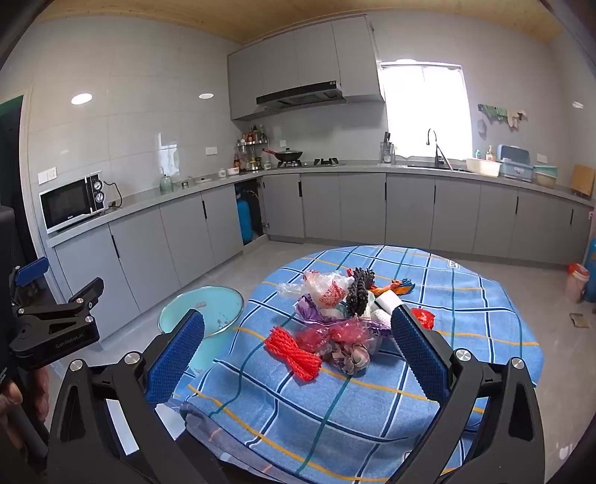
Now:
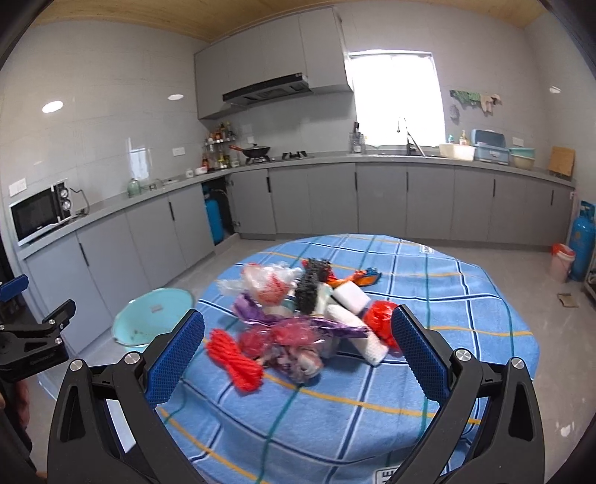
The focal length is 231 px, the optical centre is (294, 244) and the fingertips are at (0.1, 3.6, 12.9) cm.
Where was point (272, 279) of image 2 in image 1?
[333, 286]
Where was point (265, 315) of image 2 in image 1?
[322, 316]
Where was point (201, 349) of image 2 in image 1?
[257, 345]
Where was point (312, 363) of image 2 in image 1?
[363, 357]
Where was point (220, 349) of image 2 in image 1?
[281, 344]
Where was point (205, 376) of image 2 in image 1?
[264, 369]
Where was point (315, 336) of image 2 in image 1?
[367, 335]
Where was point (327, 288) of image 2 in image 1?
[371, 295]
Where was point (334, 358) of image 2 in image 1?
[377, 355]
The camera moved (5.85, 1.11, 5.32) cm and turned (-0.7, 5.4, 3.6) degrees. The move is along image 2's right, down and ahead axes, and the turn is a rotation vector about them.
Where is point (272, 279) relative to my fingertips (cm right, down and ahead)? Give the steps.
In image 1: (333, 286)
Lens distortion: small
Corrected for the turn = (333, 286) rotated by (0.7, -5.4, -3.6) degrees = (313, 281)
Shift in x = 313 − 272 = 41 px
Pixels from centre = 313 − 294 = 19 px
Depth = (focal length × move right − pixels from centre × move ahead) / shift = (231 × 5.85 − 19 × 5.32) / 41 = (1351.35 − 101.08) / 41 = 1250.27 / 41 = 30.5 cm
Right of the camera = (x − centre x) × depth / focal length = (272 − 294) × 30.5 / 231 = -2.9 cm
Down from the camera = (y − centre y) × depth / focal length = (279 − 244) × 30.5 / 231 = 4.6 cm
Offset = (right, down, depth) − fingertips = (-2.9, 4.6, 30.5) − (0.1, 3.6, 12.9) = (-3.0, 1.0, 17.6) cm
Between the fingers? no
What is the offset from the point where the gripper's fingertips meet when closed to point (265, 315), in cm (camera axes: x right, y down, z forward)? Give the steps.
In image 1: (322, 316)
Lens distortion: too large to triangulate
Depth ≈ 30.7 cm
Right of the camera ≈ -4.1 cm
Down from the camera ≈ 9.8 cm
Offset = (right, down, depth) − fingertips = (-4.1, 9.8, 30.7) − (0.1, 3.6, 12.9) = (-4.2, 6.2, 17.8) cm
Between the fingers? no
